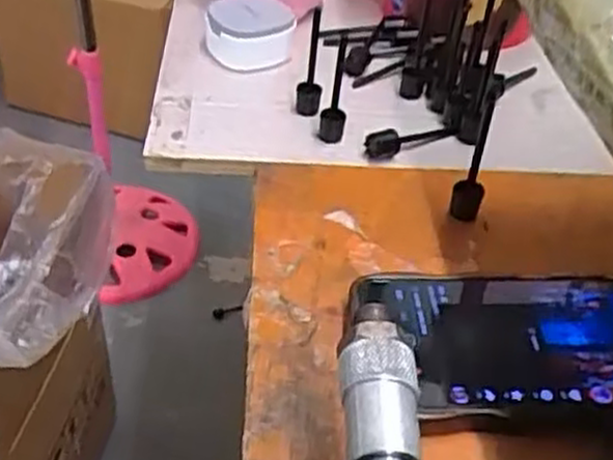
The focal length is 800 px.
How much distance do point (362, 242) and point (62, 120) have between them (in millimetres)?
1472

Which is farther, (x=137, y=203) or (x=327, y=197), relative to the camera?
(x=137, y=203)

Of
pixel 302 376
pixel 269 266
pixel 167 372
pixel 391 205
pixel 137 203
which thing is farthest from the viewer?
pixel 137 203

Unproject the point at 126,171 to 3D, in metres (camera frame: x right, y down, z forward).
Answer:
(-0.381, -0.123, 1.685)

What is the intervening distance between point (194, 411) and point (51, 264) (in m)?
0.481

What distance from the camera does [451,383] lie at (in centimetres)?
32.1

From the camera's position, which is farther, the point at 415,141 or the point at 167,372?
the point at 167,372

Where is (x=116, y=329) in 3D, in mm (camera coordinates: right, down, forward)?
(-311, 164, 1291)

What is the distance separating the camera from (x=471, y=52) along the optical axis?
498 mm

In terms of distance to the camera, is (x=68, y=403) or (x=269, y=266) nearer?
(x=269, y=266)

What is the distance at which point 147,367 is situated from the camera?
1236mm

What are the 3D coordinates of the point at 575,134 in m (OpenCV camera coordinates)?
(0.161, -0.057, 0.505)

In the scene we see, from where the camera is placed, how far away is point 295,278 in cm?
37.8

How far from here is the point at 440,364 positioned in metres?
0.328

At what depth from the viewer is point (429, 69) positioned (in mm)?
503

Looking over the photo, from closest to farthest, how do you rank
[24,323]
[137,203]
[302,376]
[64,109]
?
[302,376]
[24,323]
[137,203]
[64,109]

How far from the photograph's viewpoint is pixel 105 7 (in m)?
1.600

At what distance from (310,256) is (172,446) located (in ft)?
2.701

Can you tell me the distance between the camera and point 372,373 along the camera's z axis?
24.4 cm

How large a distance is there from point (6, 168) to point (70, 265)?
158 mm

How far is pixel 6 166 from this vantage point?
85.5 centimetres

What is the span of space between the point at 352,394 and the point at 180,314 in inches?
43.12

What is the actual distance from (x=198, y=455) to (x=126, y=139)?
79.5cm
